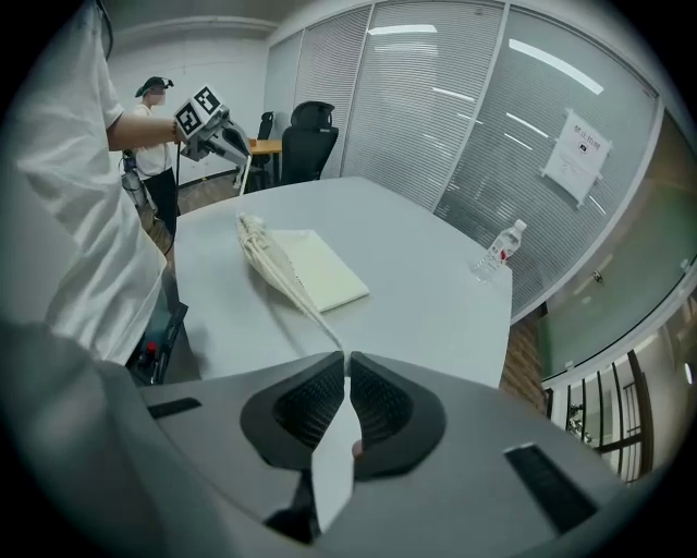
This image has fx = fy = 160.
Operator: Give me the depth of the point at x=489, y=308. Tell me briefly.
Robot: It's about 16 inches away.
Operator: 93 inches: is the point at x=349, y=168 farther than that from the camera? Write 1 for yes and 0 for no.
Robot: 0
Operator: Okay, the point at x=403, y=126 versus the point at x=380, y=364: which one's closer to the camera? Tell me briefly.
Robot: The point at x=380, y=364 is the nearer one.
